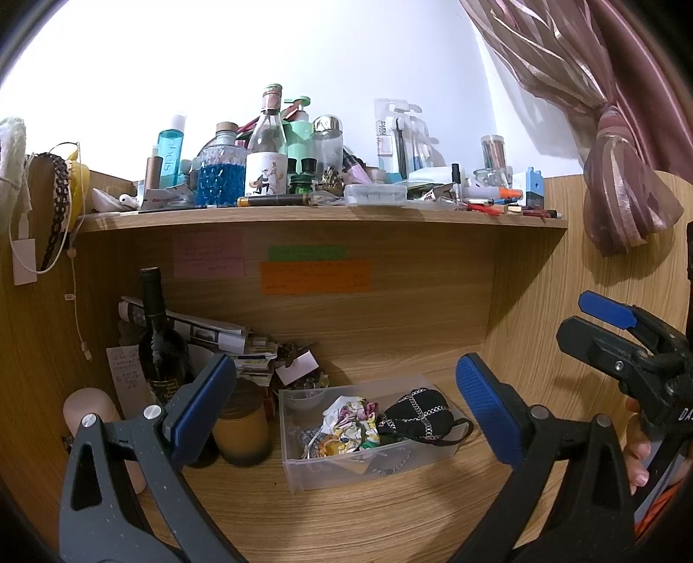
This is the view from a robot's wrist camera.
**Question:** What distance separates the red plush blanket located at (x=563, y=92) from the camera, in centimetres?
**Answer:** This photo doesn't show any red plush blanket.

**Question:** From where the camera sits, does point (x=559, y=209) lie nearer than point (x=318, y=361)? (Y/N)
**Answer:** Y.

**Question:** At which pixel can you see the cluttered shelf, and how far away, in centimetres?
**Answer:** (x=320, y=214), 26.2 cm

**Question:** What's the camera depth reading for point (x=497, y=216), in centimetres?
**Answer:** Approximately 30.4 cm.

